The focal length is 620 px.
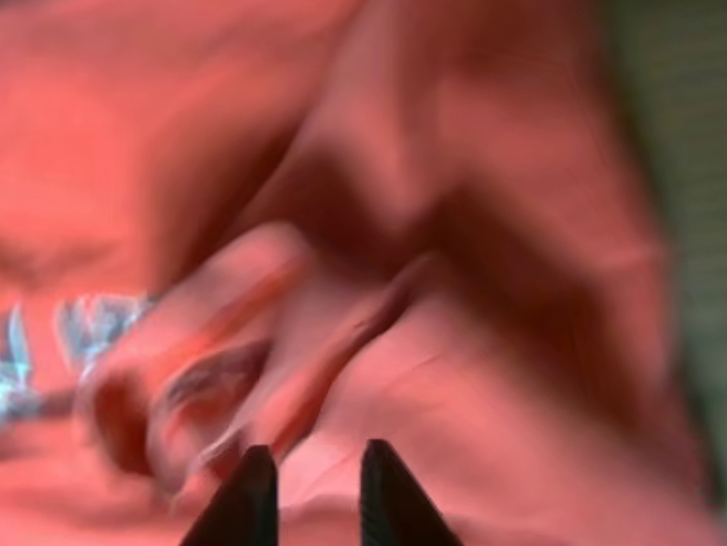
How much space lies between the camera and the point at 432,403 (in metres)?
0.199

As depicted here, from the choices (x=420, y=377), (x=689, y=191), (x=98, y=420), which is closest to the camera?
(x=689, y=191)

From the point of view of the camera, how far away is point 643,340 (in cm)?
19.4

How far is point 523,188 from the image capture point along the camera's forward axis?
0.593 ft

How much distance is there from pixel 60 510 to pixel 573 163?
0.251 meters

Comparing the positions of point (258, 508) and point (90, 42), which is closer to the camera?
point (258, 508)

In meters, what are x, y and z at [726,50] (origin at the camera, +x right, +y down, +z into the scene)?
(0.089, -0.055, 0.159)

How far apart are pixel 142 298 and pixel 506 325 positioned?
0.412ft

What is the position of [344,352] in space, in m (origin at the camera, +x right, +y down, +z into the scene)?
(-0.007, 0.025, 0.199)

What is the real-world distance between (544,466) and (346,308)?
8.1 centimetres

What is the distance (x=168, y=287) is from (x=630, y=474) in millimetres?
164

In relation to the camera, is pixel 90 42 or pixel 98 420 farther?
pixel 98 420

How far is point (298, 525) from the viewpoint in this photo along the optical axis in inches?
9.38

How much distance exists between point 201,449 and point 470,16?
0.172 metres

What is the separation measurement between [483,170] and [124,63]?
11.2 centimetres

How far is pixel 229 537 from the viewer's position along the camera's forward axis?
0.065 meters

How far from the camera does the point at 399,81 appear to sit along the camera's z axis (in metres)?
0.171

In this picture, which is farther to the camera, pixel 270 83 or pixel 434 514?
pixel 270 83

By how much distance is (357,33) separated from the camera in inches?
6.61

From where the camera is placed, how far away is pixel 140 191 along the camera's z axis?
0.199 meters

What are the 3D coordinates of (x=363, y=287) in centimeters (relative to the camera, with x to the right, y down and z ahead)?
(0.0, 0.4, 19.2)

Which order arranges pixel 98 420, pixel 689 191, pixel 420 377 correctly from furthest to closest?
pixel 98 420
pixel 420 377
pixel 689 191

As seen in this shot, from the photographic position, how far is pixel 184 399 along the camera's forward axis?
0.222 metres
